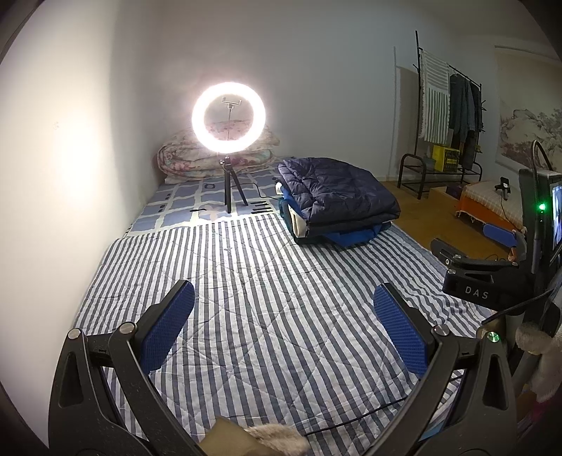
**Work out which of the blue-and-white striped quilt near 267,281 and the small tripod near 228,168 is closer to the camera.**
the blue-and-white striped quilt

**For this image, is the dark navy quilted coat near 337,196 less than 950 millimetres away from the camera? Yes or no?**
yes

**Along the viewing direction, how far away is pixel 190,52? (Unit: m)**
about 1.103 metres

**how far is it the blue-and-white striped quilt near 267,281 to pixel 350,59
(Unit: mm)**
about 1956 millimetres

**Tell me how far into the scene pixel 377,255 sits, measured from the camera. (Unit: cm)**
about 52.9 centimetres

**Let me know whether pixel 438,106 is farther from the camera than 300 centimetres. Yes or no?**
no

